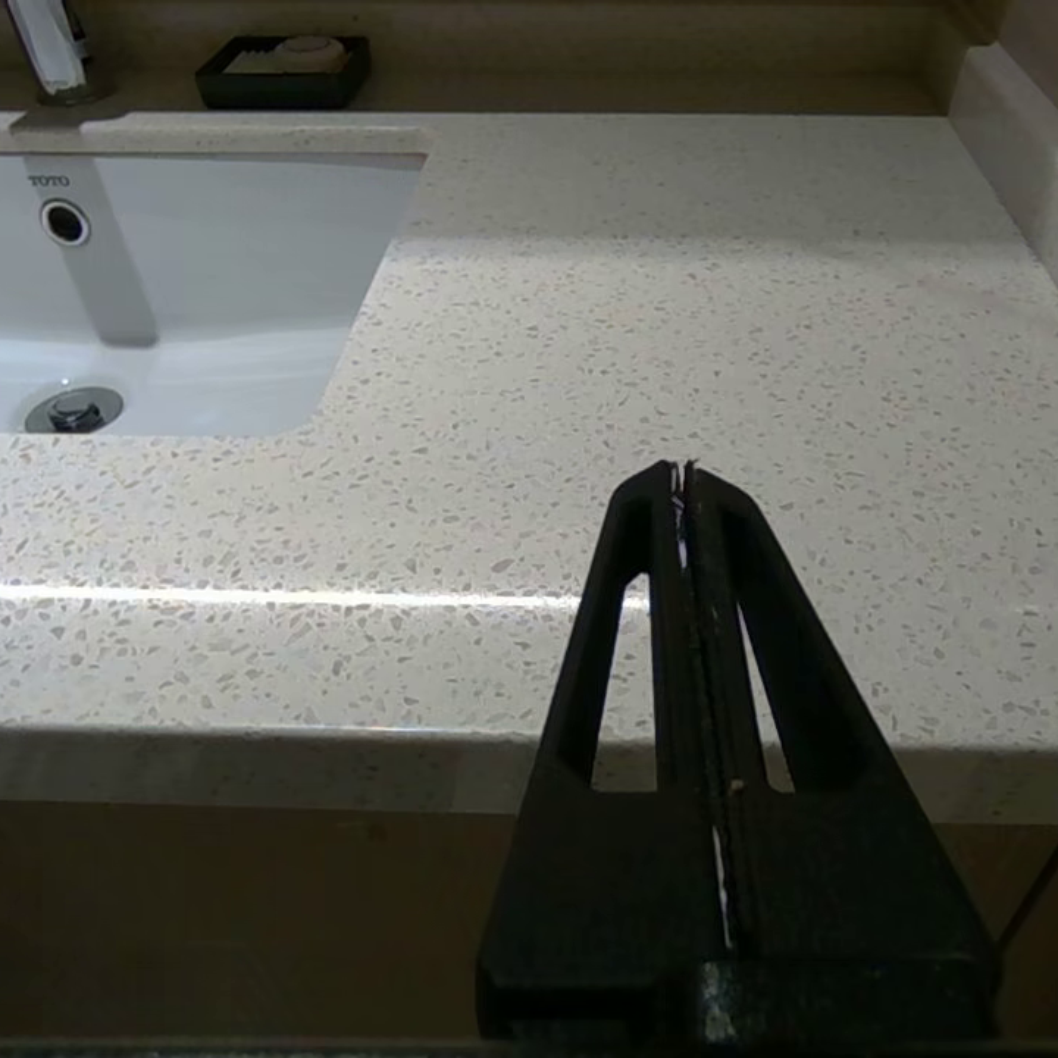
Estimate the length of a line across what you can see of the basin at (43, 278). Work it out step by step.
Physical span ≈ 13.5 cm
Opposite edges: (43, 157), (43, 397)
Apparent span = 397 − 157 = 240 px
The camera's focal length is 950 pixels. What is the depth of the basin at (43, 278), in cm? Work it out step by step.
Distance from the camera = focal length × physical span / apparent span = 950 × 13.5 / 240 = 53.4 cm
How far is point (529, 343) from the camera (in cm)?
35.3
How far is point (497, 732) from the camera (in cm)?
22.8
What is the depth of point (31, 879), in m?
0.309
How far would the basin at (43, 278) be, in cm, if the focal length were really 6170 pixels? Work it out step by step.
Distance from the camera = focal length × physical span / apparent span = 6170 × 13.5 / 240 = 347.1 cm
